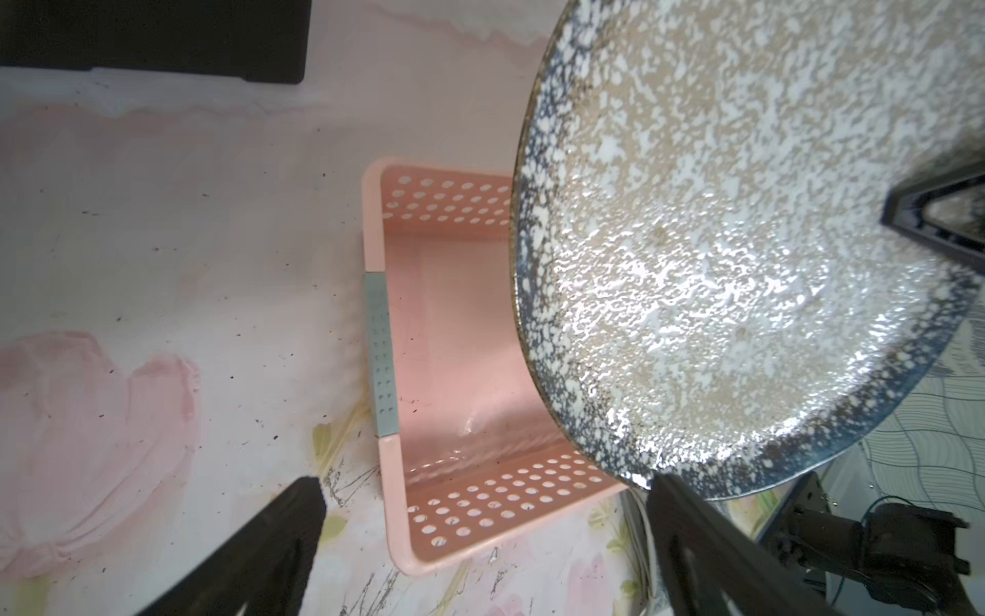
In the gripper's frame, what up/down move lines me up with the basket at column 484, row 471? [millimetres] Down 153mm
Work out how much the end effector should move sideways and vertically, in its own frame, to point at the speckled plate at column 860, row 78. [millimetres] Right 167mm, up 101mm
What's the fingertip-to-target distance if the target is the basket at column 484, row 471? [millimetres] Around 200mm
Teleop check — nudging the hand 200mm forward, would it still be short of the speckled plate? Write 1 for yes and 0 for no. 0
